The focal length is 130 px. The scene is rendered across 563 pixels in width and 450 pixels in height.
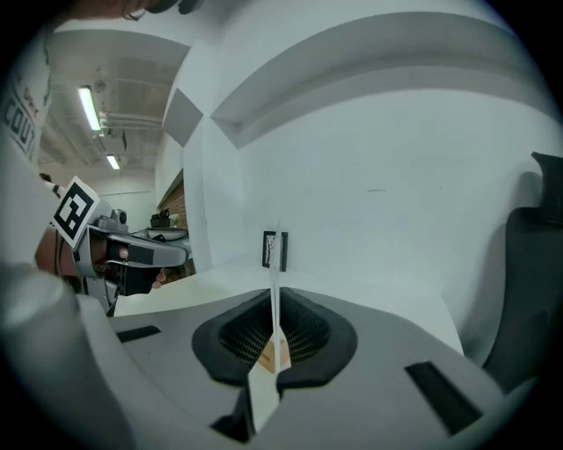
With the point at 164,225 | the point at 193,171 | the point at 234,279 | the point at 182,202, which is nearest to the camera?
the point at 234,279

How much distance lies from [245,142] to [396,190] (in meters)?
0.646

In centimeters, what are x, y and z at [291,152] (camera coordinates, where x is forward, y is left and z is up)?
(44.6, -4.4, 25.8)

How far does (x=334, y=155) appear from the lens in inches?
14.11

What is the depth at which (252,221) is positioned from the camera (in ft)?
2.047

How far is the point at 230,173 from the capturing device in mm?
605

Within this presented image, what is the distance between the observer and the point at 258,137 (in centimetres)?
53.6

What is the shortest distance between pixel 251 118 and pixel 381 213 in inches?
26.86

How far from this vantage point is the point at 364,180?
319 mm

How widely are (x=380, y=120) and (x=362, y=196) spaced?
22.4 centimetres

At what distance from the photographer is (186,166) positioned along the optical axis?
2.217 ft

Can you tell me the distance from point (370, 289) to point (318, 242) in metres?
0.225

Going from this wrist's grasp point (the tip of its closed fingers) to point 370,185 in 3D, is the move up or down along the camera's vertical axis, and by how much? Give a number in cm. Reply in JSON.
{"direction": "up", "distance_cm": 15.5}

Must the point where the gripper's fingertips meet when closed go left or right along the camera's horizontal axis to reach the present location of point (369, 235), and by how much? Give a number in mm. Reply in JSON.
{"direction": "right", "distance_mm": 258}

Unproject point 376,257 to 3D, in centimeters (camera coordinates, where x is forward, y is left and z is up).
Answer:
(32.1, -27.1, -9.4)

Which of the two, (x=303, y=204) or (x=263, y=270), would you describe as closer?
(x=303, y=204)

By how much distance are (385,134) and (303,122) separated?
0.891ft

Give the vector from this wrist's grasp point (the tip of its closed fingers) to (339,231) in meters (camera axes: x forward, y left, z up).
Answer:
(0.275, -0.190, 0.029)

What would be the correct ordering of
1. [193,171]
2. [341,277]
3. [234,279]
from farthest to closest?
1. [193,171]
2. [234,279]
3. [341,277]

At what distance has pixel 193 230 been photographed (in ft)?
2.301

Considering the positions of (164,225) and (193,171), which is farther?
(164,225)

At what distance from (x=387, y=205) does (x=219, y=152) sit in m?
0.690

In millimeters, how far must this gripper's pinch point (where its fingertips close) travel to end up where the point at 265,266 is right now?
463

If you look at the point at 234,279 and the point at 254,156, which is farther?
the point at 254,156

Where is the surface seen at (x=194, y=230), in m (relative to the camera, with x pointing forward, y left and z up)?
(0.675, 0.475, -0.039)

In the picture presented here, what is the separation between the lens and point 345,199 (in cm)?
36.0

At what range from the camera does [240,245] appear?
66.3cm
